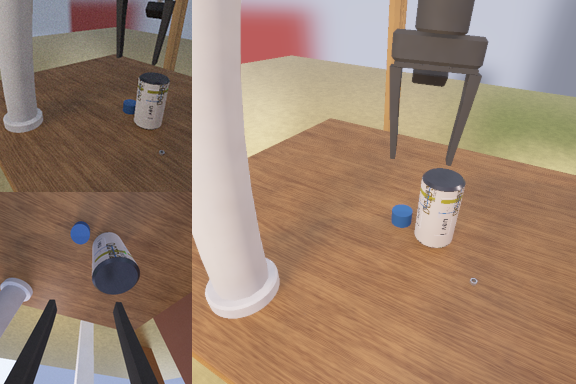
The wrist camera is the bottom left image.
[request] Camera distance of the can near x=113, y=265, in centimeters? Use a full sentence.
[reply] From where the picture was taken, the can near x=113, y=265 is about 13.4 cm away.
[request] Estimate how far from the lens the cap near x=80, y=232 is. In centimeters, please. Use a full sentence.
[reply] The distance between the lens and the cap near x=80, y=232 is 19.1 cm.
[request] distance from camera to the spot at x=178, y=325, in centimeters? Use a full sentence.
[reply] The distance from the camera to the spot at x=178, y=325 is 56.8 cm.
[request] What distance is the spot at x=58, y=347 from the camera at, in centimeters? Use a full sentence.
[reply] Seen from the camera, the spot at x=58, y=347 lies at a depth of 245.1 cm.
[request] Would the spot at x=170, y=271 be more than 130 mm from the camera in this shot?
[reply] Yep.
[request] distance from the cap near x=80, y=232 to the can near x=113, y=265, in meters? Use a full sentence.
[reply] The vector from the cap near x=80, y=232 to the can near x=113, y=265 has a length of 0.109 m.
